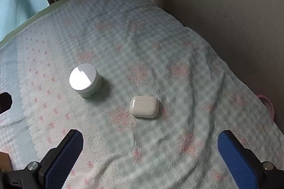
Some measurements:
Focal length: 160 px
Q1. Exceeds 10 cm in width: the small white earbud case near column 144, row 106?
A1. No.

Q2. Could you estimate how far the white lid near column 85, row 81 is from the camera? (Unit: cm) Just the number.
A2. 32.4

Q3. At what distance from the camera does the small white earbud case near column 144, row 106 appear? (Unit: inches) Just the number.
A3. 12.4

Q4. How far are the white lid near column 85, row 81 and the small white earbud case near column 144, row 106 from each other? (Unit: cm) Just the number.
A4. 13.8

